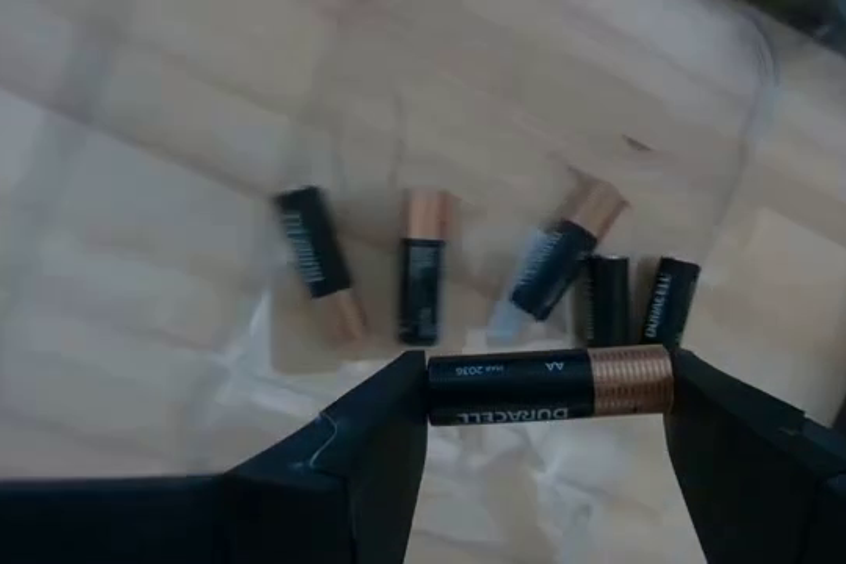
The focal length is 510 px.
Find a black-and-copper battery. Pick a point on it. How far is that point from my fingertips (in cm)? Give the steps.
Where the fingertips would meet: at (540, 372), depth: about 10.9 cm
Black-and-copper battery: at (578, 383), depth: about 9.5 cm
Ahead = object depth - fingertip depth = 9.5 - 10.9 = -1.4 cm
Right of the fingertips: about 0.6 cm
Down from the fingertips: about 0.0 cm
Straight-line distance = sqrt(ahead^2 + right^2 + down^2) = sqrt((-1.4)^2 + 0.6^2 + 0.0^2) = 1.5 cm
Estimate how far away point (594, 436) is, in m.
0.185
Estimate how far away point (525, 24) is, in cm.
16.6
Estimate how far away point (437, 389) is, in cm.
9.6
